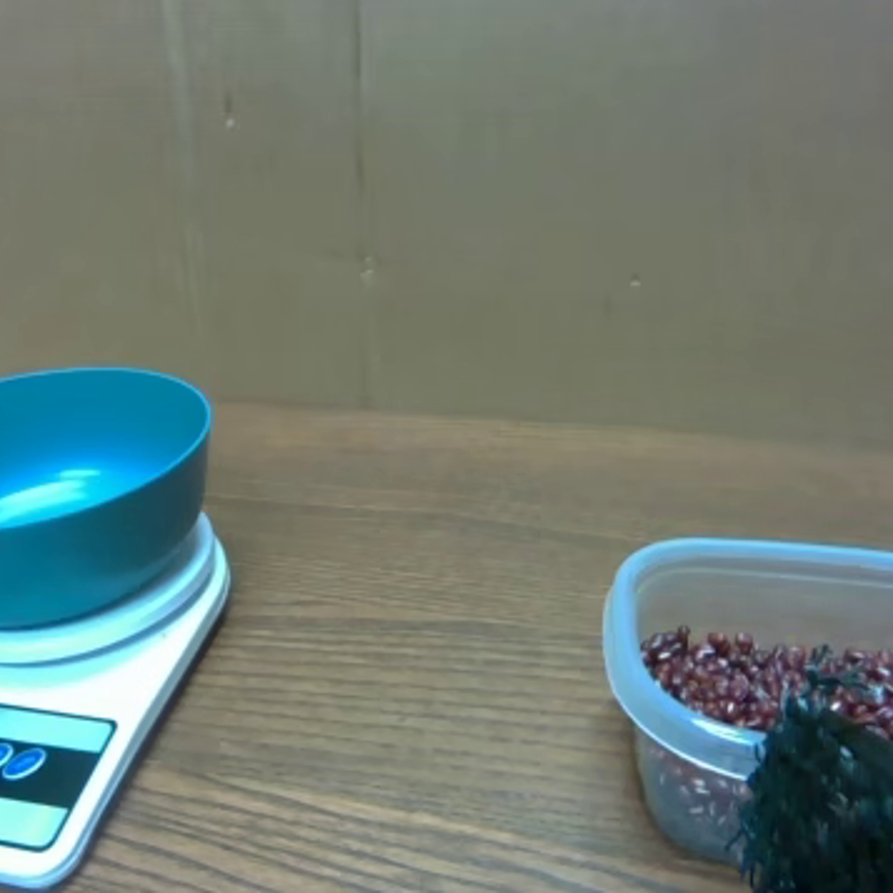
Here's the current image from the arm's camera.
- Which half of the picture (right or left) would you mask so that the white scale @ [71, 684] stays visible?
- Right
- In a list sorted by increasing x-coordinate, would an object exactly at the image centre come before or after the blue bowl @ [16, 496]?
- After
